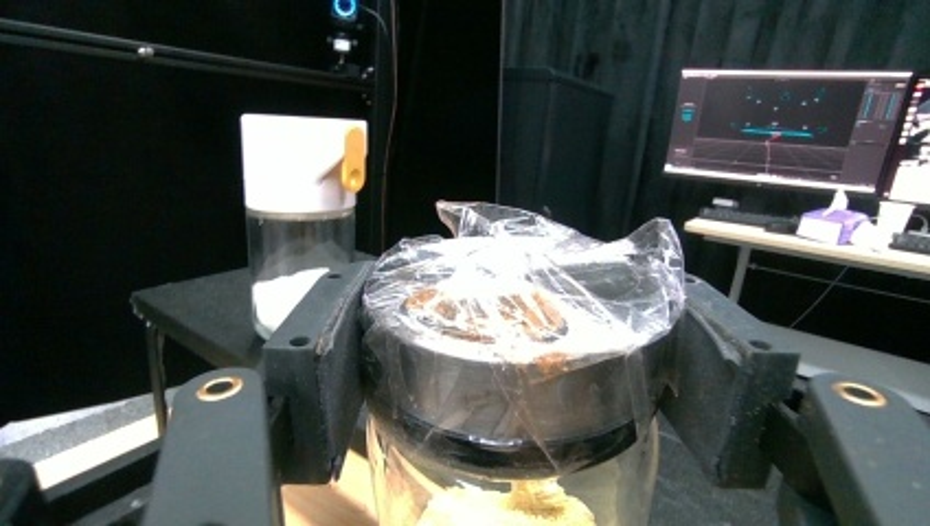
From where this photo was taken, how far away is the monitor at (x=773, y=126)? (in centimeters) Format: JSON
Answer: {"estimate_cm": 149.9}
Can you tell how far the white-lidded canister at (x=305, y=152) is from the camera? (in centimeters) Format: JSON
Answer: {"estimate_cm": 23.7}
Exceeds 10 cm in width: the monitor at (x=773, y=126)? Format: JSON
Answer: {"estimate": true}
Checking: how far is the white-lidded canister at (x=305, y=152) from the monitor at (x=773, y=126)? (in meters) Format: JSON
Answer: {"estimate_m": 1.690}
